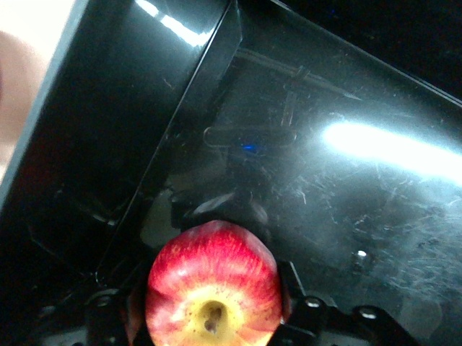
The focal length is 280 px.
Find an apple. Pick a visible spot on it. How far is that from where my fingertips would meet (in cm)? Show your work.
Where the fingertips would meet: pixel (215, 281), depth ≈ 16.4 cm
Apple: pixel (214, 291), depth ≈ 12.4 cm
Ahead = object depth − fingertip depth = 12.4 − 16.4 = -4.0 cm
Right of the fingertips ≈ 0.2 cm
Down from the fingertips ≈ -1.1 cm
Total distance = √(ahead² + right² + down²) = √((-4.0)² + 0.2² + (-1.1)²) = 4.2 cm
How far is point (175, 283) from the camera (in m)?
0.125
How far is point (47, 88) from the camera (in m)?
0.078
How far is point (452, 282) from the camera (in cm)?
17.6
